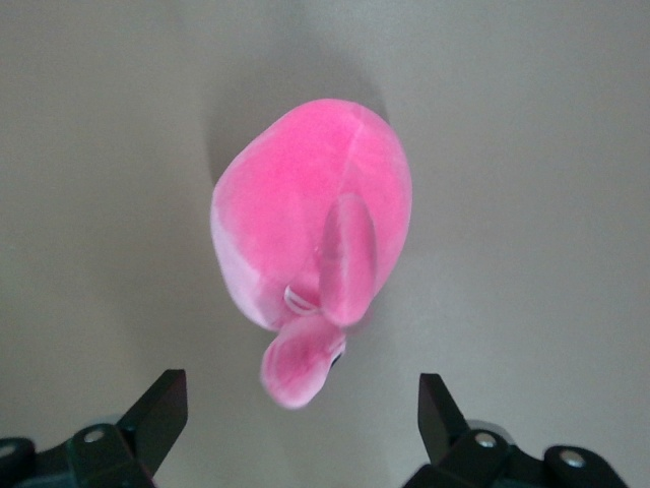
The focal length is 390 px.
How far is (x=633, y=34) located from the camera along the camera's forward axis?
28.3cm

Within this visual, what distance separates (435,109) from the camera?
12.18 inches

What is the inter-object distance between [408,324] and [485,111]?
20.2 centimetres

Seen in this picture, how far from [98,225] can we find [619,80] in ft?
1.480

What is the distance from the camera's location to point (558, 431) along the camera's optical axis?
420 millimetres

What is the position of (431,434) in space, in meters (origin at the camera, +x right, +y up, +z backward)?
(0.035, -0.063, -0.133)

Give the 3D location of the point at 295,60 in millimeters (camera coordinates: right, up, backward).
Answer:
(-25, 145, -302)

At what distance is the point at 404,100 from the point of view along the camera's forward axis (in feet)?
1.012

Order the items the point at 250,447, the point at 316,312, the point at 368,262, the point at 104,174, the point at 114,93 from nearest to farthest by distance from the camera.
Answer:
1. the point at 368,262
2. the point at 316,312
3. the point at 114,93
4. the point at 104,174
5. the point at 250,447

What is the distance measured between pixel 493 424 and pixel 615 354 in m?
0.141

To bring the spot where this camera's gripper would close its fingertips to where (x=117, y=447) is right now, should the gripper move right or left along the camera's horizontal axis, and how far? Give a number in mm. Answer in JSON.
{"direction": "left", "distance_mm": 45}

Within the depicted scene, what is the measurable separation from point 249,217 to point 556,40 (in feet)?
0.852

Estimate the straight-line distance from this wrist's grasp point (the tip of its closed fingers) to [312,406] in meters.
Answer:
0.283

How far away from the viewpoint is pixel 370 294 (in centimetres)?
20.1

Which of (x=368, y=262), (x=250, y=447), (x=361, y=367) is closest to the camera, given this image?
(x=368, y=262)

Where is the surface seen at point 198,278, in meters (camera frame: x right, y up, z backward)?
(-0.124, -0.028, -0.377)

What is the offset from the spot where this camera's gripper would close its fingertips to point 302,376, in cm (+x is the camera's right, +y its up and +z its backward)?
(-0.3, -0.6, -4.5)

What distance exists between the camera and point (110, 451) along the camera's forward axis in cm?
10.1

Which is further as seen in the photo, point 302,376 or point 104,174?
point 104,174

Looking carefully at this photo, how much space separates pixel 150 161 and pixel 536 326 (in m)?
0.386

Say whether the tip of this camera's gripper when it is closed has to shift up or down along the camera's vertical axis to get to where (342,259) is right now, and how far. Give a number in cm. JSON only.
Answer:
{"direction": "up", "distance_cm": 5.7}

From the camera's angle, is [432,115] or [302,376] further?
[432,115]

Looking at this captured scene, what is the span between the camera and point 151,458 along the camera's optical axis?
0.404 ft

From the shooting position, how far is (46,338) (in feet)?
1.357

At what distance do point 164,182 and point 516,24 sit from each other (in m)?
0.307

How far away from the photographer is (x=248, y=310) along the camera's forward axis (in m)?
0.256

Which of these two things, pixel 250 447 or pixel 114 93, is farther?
pixel 250 447
